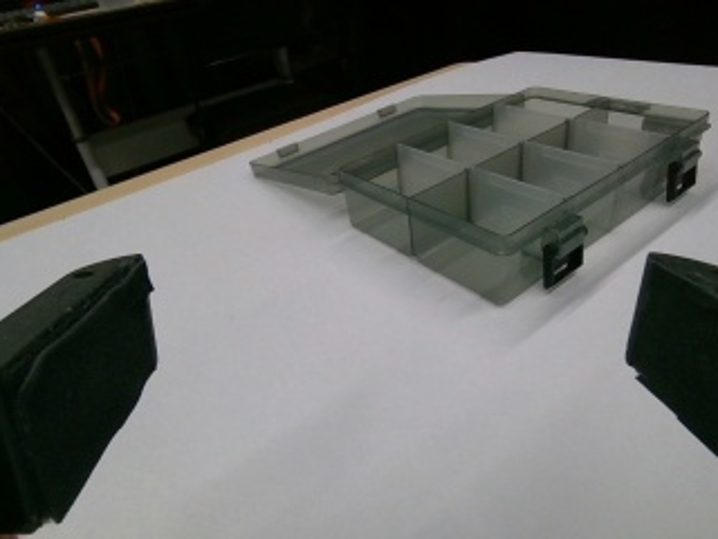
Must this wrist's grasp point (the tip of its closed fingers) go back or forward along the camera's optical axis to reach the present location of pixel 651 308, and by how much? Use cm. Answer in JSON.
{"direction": "back", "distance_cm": 3.8}

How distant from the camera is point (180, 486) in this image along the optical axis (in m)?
0.180

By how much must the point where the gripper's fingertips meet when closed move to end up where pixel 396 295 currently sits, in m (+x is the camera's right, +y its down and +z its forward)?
(0.011, 0.006, 0.145)

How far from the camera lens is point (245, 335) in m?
0.246

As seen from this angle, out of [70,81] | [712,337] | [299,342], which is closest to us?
[712,337]

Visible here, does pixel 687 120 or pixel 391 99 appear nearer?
pixel 687 120

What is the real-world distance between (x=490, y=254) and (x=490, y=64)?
1.587 ft

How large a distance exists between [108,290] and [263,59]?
1696 mm

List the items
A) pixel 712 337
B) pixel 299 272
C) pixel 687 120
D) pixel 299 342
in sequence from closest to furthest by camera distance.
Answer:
pixel 712 337 → pixel 299 342 → pixel 299 272 → pixel 687 120

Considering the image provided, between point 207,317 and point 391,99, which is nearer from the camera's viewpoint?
point 207,317

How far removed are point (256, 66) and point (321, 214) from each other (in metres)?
1.427

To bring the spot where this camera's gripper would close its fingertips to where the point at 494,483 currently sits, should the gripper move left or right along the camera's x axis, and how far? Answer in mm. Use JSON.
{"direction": "right", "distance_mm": 37}

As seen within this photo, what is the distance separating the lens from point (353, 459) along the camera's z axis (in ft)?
0.591

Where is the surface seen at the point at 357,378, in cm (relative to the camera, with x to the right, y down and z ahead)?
(0.0, 4.8, 21.3)

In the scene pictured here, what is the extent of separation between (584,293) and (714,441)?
0.601ft

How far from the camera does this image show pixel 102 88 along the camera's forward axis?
144.7 cm

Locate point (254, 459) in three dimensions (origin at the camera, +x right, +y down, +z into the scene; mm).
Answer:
(-40, 72, 185)

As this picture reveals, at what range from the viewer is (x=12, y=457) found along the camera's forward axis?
0.056 metres

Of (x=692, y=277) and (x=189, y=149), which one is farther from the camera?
(x=189, y=149)

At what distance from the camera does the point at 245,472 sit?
181 millimetres

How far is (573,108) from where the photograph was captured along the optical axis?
0.366 m

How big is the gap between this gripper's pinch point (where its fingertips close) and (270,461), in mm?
105

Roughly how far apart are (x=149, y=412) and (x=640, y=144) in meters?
0.306

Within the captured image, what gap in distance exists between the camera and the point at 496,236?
0.217m

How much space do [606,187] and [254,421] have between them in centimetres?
20.6

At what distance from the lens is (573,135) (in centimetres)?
32.4

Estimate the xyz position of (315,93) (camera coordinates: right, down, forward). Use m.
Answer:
(-0.135, -0.544, 1.501)
